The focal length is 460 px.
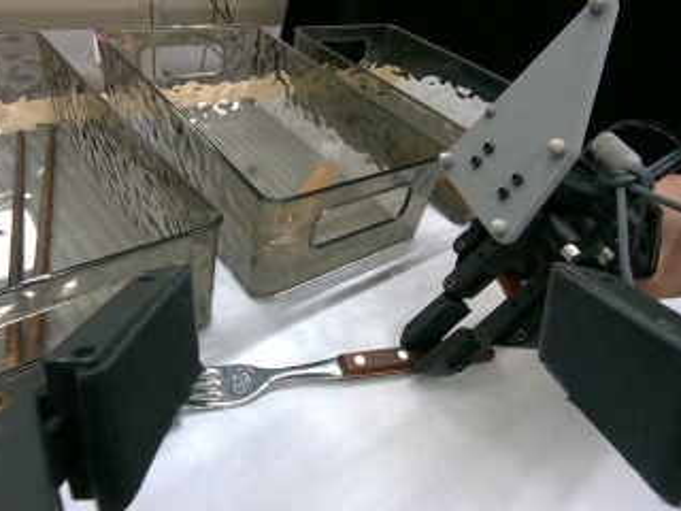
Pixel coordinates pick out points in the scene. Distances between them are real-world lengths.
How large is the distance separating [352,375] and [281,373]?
3.9 cm

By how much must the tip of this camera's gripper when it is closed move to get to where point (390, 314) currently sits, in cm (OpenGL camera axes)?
(2.4, -3.1, -18.8)

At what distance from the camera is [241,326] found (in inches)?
10.58

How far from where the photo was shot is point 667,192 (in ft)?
0.742

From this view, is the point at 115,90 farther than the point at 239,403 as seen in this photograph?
Yes

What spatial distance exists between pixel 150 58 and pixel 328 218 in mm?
221

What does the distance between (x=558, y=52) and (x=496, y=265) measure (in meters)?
0.109

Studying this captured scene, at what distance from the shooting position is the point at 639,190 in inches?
7.08

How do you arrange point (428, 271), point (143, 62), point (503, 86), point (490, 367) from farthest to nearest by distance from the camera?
point (503, 86), point (143, 62), point (428, 271), point (490, 367)

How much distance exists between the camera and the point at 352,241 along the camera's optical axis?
309 millimetres

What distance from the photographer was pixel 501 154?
0.186 m

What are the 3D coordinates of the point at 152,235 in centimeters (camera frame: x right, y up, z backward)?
(-12.1, 1.3, -29.3)

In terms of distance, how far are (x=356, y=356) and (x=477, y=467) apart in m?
0.083

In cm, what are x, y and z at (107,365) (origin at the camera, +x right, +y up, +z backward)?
(-3.2, -1.5, -6.3)

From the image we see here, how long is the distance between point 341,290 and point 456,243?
0.279ft

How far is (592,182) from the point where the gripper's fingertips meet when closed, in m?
0.119

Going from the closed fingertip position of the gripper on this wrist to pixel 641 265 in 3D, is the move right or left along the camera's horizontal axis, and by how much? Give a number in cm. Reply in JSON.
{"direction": "right", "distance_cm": 11.9}

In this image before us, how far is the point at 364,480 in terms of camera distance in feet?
0.710

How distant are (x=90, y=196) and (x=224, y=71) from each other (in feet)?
0.674

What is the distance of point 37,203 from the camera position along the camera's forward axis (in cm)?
30.7

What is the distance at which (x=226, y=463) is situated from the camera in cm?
20.9

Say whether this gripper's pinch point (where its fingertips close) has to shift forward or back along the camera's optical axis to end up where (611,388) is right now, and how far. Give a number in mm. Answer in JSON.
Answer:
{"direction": "back", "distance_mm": 34}

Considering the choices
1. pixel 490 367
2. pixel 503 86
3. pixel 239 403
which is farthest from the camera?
pixel 503 86

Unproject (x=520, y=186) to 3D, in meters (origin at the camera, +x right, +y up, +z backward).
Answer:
(0.069, 0.027, -0.179)

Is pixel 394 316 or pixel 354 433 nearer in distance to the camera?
pixel 354 433

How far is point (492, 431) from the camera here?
25.1 centimetres

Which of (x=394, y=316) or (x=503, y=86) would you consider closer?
(x=394, y=316)
